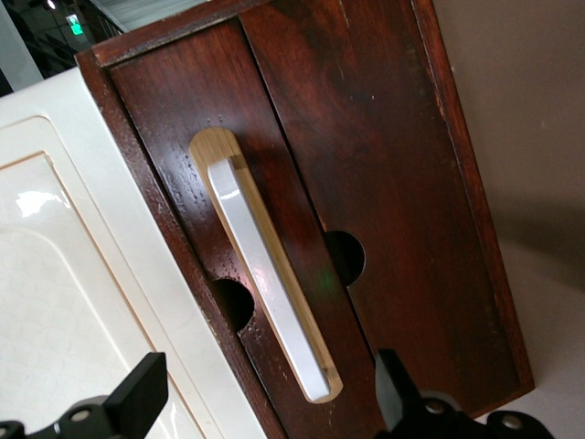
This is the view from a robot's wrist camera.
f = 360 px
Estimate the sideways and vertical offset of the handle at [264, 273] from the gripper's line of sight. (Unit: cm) You'd go 0.5 cm left and 1.7 cm up.
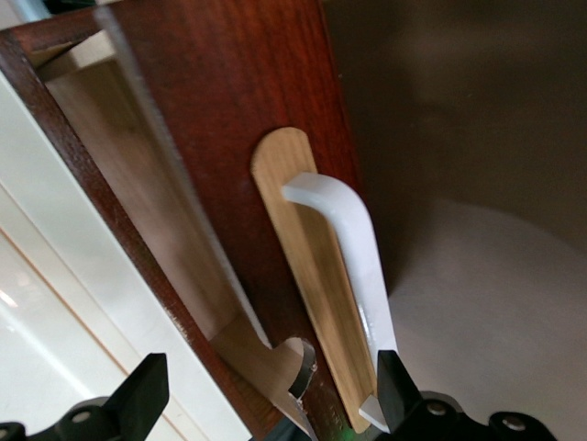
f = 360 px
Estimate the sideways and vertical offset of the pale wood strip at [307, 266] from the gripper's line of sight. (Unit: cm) You'd go 1.7 cm right and 3.4 cm up.
